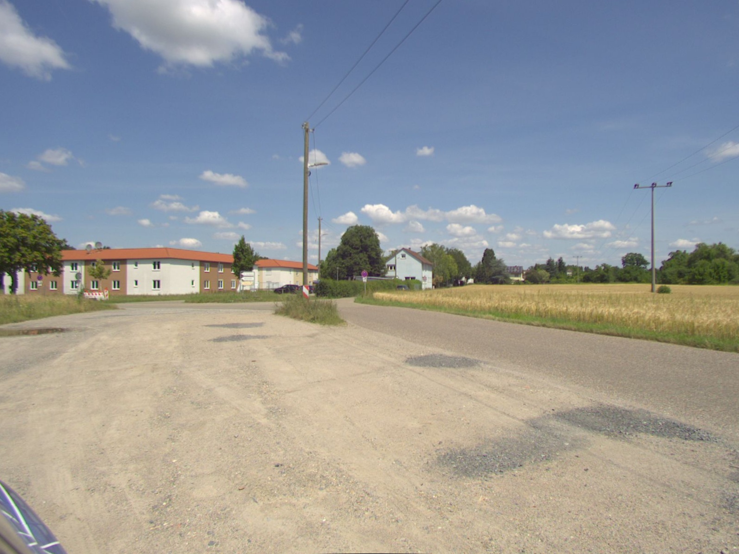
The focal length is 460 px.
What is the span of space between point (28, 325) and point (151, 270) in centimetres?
5353

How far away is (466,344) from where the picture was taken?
10.4m

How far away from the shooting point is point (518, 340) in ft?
34.5

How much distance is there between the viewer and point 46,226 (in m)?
53.0

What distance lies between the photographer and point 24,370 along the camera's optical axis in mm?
8469

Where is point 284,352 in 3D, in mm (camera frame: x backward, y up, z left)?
(-10097, -1612, 1847)

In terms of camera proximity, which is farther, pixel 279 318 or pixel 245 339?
pixel 279 318

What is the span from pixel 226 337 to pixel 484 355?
757cm

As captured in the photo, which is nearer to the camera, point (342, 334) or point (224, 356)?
point (224, 356)

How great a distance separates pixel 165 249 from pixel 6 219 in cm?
2303

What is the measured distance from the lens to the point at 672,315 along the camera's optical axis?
11.6 m

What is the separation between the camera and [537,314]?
16292 mm

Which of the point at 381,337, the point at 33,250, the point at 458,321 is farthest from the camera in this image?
the point at 33,250

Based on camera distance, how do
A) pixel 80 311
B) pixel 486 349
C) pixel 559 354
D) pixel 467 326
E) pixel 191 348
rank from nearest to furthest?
pixel 559 354
pixel 486 349
pixel 191 348
pixel 467 326
pixel 80 311

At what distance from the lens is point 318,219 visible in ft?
177

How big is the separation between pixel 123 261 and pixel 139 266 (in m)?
3.01

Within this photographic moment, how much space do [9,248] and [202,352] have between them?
5075 cm

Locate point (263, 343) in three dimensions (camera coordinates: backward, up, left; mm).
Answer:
(-11754, -1640, 2682)

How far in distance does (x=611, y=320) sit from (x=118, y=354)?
13063 millimetres

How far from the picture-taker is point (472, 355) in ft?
29.7

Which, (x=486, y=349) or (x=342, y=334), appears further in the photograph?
(x=342, y=334)

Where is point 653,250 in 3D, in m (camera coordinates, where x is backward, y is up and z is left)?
(-52.50, 2.96, -32.78)

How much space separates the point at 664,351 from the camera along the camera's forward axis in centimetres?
864
